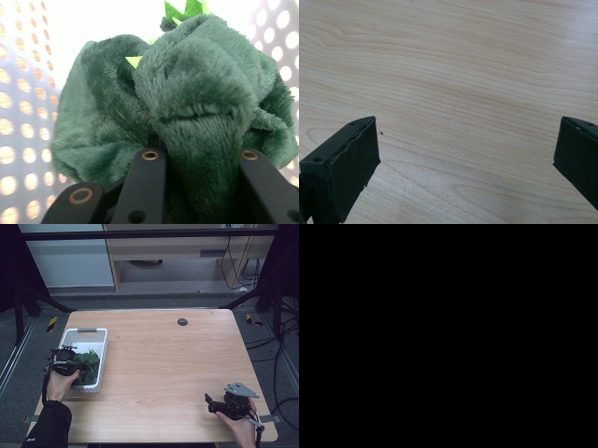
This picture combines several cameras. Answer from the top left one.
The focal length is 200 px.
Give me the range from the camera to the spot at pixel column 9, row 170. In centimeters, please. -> Estimated at 10.2 centimeters.
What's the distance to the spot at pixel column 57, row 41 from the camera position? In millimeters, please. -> Estimated at 183 millimeters.
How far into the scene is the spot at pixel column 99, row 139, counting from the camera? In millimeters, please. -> Somewhere near 110 millimeters.
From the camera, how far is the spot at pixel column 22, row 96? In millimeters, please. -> 124 millimeters from the camera.
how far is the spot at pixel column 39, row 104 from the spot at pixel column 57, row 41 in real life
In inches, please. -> ~2.9 inches
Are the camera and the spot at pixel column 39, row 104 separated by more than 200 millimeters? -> No
